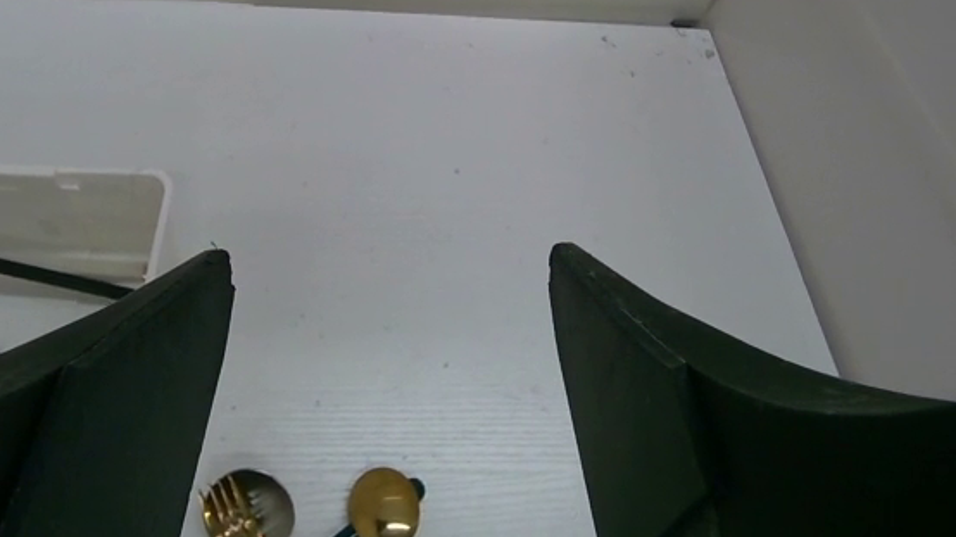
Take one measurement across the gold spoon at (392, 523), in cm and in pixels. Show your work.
Actual size ≈ 3.9 cm
Edges: (349, 515), (417, 528)
Size in the image = √((417 - 349)² + (528 - 515)²) = 69 px
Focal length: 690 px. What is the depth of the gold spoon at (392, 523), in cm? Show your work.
Distance = focal length · actual size / size in the image = 690 · 3.9 / 69 = 39.0 cm
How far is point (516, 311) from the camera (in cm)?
47.7
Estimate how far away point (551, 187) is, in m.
0.538
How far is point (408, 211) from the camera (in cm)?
51.1
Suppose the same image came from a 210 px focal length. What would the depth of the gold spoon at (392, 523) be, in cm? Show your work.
Distance = focal length · actual size / size in the image = 210 · 3.9 / 69 = 11.9 cm
